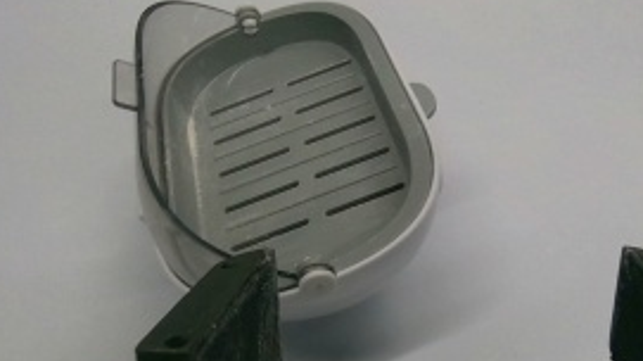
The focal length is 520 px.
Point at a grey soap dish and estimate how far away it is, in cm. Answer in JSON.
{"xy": [288, 162], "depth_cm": 17.6}
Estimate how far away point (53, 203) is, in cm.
20.0
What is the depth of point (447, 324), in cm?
18.1
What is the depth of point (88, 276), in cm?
18.3
